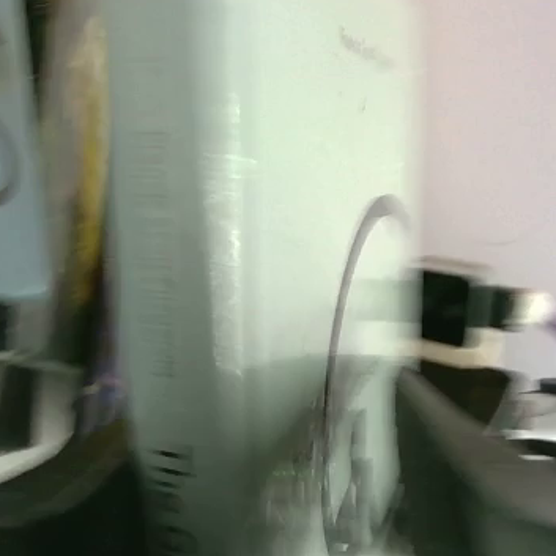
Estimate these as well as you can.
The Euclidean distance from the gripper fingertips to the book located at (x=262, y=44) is 8.2 centimetres.
